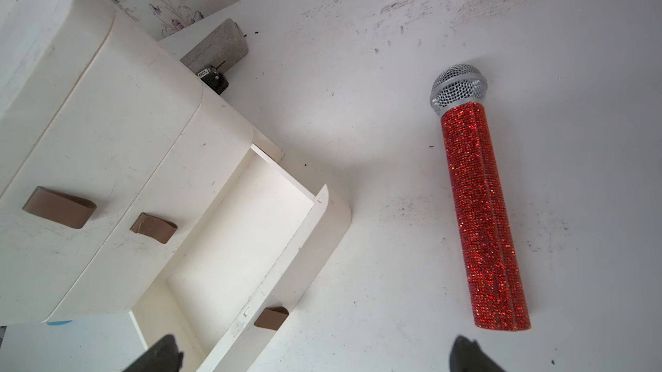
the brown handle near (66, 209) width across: 0.022 m
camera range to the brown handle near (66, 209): 0.204 m
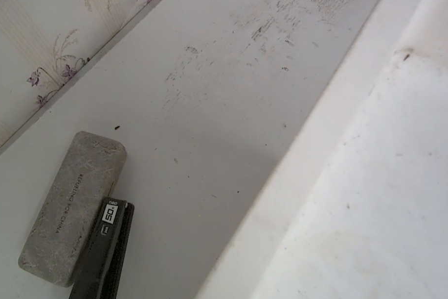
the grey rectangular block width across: 0.064 m
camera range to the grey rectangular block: 0.389 m
